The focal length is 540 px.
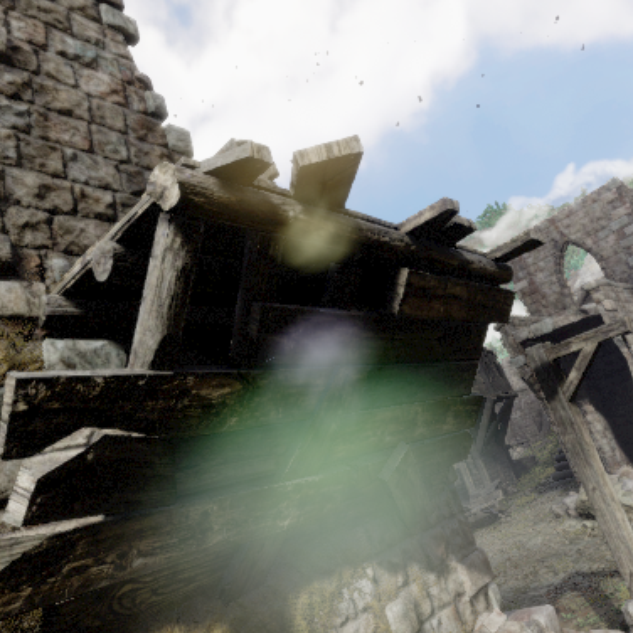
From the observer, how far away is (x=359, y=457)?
18.5 ft

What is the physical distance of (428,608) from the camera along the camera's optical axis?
6.26 m

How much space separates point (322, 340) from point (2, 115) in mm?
3628

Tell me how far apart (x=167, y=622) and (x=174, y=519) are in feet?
2.80

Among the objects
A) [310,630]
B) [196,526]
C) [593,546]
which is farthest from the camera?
[593,546]

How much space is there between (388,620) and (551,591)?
8.55 meters

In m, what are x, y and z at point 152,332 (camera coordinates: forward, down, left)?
(3.52, 0.10, 1.07)

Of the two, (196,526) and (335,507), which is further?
(335,507)

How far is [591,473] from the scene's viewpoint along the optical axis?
768cm

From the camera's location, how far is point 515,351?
1994 centimetres

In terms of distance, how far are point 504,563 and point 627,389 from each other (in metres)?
11.3

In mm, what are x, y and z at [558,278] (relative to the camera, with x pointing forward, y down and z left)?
(24452, -1780, -11010)

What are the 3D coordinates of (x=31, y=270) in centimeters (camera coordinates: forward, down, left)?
(450, -40, 239)

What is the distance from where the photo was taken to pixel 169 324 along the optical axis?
3.55 m

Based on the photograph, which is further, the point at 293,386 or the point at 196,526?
the point at 293,386

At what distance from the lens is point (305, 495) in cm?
489

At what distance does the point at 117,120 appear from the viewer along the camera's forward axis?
5.94m

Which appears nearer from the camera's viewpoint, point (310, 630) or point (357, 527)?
point (310, 630)

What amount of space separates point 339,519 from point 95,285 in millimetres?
3358

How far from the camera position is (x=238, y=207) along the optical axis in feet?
11.7

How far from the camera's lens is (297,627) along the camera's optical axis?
16.2 ft

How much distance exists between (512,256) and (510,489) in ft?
83.5

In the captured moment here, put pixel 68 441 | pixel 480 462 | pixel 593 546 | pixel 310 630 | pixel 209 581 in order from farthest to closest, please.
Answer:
pixel 480 462
pixel 593 546
pixel 310 630
pixel 209 581
pixel 68 441
